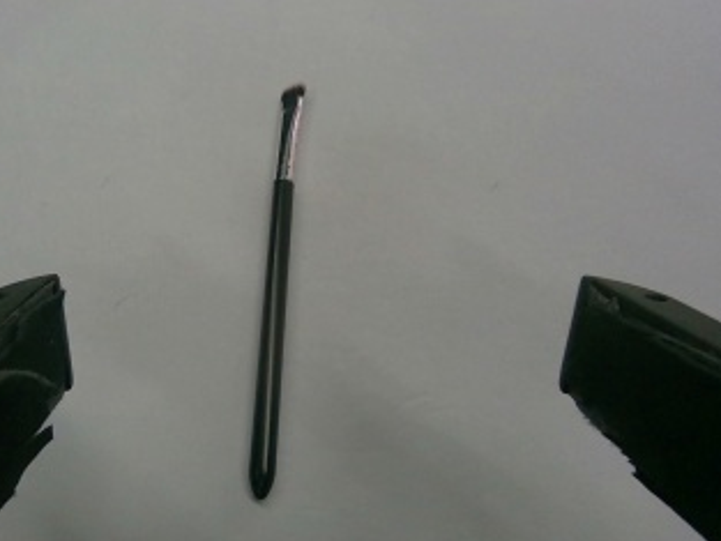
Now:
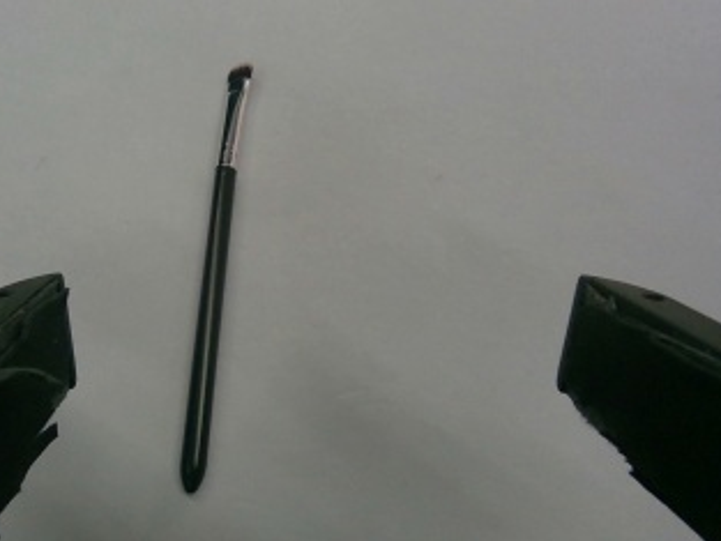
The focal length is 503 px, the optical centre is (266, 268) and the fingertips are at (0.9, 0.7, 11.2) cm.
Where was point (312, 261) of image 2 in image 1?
[372, 269]
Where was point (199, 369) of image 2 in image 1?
[264, 376]
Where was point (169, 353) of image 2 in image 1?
[233, 360]
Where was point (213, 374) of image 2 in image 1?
[278, 381]
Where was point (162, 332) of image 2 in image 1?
[225, 340]
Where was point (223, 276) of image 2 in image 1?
[284, 285]
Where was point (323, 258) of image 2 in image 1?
[384, 267]
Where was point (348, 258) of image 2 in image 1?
[409, 266]
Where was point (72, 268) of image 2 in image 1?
[136, 279]
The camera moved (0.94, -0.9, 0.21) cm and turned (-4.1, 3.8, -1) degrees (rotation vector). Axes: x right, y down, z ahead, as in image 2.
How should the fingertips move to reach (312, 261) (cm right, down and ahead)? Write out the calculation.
Match in image 1: (372, 269)
Lens distortion: small
Corrected for the turn = (372, 269) rotated by (4.1, -3.8, 1) degrees = (338, 235)
Parallax in x = 338 − 312 = 26 px
Pixels from centre = 338 − 266 = 72 px
Depth = (focal length × move right − pixels from centre × move ahead) / parallax = (503 × 0.94 − 72 × 0.21) / 26 = (472.82 − 15.12) / 26 = 457.7 / 26 = 17.6 cm
Right of the camera = (x − centre x) × depth / focal length = (312 − 266) × 17.6 / 503 = 1.6 cm
Down from the camera = (y − centre y) × depth / focal length = (261 − 268) × 17.6 / 503 = -0.2 cm
From the fingertips = (right, down, depth) − fingertips = (1.6, -0.2, 17.6) − (0.9, 0.7, 11.2) = (0.7, -0.9, 6.4) cm
Between the fingers? no
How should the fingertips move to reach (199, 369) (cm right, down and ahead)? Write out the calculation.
Match in image 1: (264, 376)
Lens distortion: small
Corrected for the turn = (264, 376) rotated by (4.1, -3.8, 1) degrees = (229, 339)
Parallax in x = 229 − 199 = 30 px
Pixels from centre = 229 − 266 = -37 px
Depth = (focal length × move right − pixels from centre × move ahead) / parallax = (503 × 0.94 − (-37) × 0.21) / 30 = (472.82 − (-7.77)) / 30 = 480.59 / 30 = 16.0 cm
Right of the camera = (x − centre x) × depth / focal length = (199 − 266) × 16.0 / 503 = -2.1 cm
Down from the camera = (y − centre y) × depth / focal length = (369 − 268) × 16.0 / 503 = 3.2 cm
From the fingertips = (right, down, depth) − fingertips = (-2.1, 3.2, 16.0) − (0.9, 0.7, 11.2) = (-3.0, 2.5, 4.8) cm
Between the fingers? no
